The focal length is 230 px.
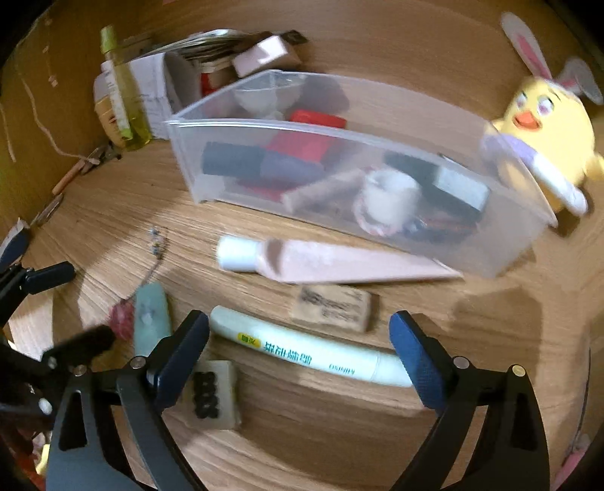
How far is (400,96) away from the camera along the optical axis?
7.36 inches

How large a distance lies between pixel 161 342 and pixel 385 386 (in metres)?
0.109

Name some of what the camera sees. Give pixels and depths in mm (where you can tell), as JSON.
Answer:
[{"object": "clear plastic bin", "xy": [502, 260]}, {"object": "wooden stamp block", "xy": [334, 308], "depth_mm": 118}]

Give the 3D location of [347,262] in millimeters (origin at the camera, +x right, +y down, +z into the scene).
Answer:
(29, 7, 133)

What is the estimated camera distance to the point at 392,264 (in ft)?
0.433

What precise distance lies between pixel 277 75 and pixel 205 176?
16.0cm

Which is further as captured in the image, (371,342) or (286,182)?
(286,182)

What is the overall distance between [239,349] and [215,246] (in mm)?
75

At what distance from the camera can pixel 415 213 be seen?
12.3cm

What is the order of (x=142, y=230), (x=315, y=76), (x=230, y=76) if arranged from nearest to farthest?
(x=142, y=230), (x=315, y=76), (x=230, y=76)

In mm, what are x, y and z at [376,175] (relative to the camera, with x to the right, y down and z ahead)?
(41, -39, 113)

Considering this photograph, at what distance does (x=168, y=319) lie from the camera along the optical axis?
115mm

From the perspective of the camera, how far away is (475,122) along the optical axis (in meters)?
0.168

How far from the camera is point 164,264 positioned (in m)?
0.149

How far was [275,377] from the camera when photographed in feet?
0.348

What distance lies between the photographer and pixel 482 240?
0.113 m

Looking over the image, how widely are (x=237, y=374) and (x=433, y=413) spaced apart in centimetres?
10.9

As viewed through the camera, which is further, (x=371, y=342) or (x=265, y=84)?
(x=265, y=84)
